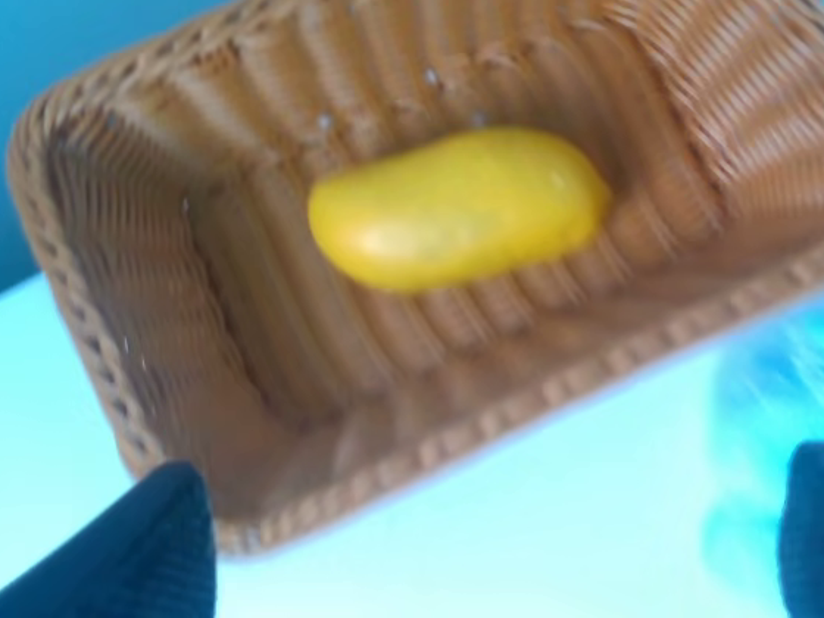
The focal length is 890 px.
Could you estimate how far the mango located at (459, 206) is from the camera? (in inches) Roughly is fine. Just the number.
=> 15
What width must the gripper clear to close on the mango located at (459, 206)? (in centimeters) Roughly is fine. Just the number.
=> 6
